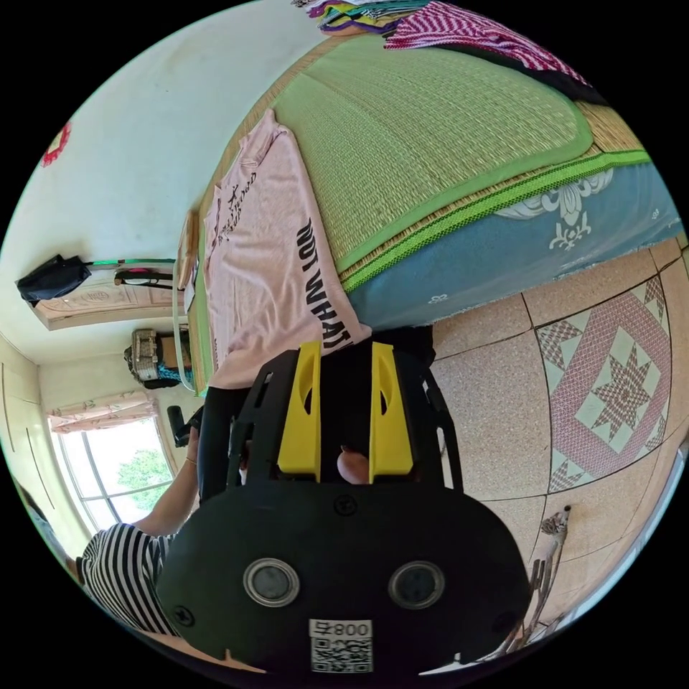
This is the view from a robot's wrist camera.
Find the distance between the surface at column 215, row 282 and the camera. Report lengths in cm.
The surface at column 215, row 282 lies at roughly 44.9 centimeters from the camera.
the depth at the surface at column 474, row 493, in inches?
The depth of the surface at column 474, row 493 is 18.9 inches.
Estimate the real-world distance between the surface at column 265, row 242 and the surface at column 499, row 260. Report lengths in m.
The straight-line distance between the surface at column 265, row 242 and the surface at column 499, row 260 is 0.277 meters.
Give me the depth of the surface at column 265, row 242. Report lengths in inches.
From the viewpoint of this photo, the surface at column 265, row 242 is 9.8 inches away.
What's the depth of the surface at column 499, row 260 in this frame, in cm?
The z-distance from the camera to the surface at column 499, row 260 is 11.4 centimeters.
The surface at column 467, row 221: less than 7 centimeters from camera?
no
